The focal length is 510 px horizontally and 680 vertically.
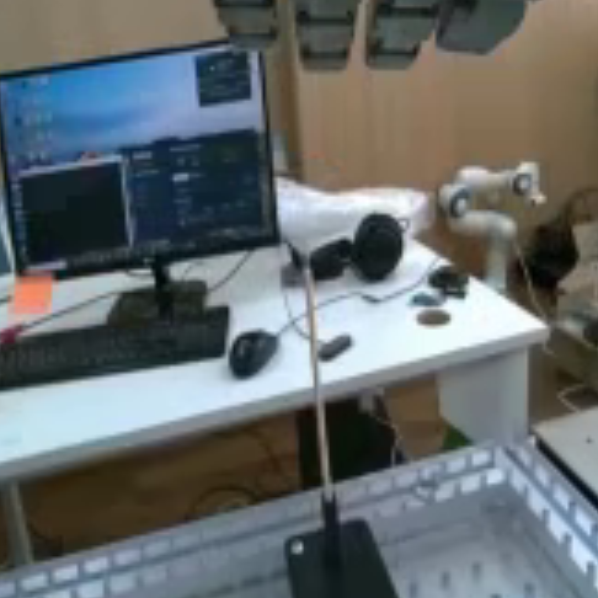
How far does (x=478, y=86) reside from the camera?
269.6 centimetres

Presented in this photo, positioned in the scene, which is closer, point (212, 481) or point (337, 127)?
point (212, 481)

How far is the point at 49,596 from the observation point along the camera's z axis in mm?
396

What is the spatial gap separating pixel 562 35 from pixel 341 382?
2.725m

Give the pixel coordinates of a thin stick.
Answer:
(315, 400)

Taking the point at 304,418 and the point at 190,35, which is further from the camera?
the point at 190,35

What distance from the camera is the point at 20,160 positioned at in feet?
3.275

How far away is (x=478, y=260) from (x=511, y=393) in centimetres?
219.0

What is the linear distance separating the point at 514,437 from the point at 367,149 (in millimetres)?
2249

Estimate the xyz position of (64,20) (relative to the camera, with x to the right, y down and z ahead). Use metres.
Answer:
(-1.112, -0.997, 2.328)

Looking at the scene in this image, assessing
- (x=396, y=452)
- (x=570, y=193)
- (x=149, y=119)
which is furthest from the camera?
(x=570, y=193)

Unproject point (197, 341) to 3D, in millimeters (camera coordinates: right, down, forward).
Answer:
(-177, 55, 882)

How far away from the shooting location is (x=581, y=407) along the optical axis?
1.973 m

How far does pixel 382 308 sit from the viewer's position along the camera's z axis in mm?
945

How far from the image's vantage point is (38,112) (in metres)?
0.990

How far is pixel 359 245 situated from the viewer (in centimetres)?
105.2

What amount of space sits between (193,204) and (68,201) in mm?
254

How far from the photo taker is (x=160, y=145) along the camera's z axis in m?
1.003
